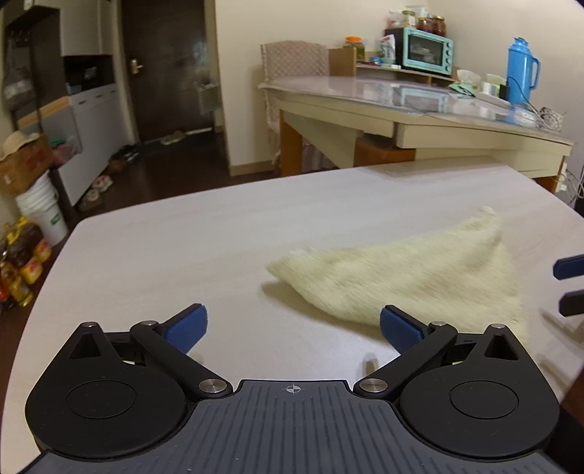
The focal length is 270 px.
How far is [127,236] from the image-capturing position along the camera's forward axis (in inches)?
10.57

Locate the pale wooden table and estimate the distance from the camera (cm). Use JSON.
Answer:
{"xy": [145, 255], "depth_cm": 24.2}

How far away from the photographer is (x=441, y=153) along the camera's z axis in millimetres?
431

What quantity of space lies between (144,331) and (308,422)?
71 mm

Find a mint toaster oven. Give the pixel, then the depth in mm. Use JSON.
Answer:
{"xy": [427, 49], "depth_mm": 1341}

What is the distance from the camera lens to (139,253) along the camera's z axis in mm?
243

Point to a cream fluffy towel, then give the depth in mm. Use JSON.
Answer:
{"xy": [401, 276], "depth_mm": 189}

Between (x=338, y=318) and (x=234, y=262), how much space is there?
103mm

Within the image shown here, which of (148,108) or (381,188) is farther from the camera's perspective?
(148,108)

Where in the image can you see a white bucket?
[39,211]

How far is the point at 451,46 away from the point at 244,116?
1561 millimetres

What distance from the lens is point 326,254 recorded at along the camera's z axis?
0.215 metres

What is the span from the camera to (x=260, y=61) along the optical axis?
4.748 ft

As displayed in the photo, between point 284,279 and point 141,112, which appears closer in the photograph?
point 284,279

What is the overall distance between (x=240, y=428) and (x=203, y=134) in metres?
3.189

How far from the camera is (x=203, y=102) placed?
7.797 ft

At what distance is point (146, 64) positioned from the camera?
2283 millimetres

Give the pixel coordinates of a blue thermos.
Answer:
(520,71)

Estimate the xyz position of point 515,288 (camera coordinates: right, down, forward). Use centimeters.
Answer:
(18.9, 4.1, 17.2)

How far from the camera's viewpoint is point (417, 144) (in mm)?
393

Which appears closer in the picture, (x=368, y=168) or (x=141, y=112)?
(x=368, y=168)

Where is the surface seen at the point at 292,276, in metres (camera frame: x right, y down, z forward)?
(-0.001, 0.027, 0.196)
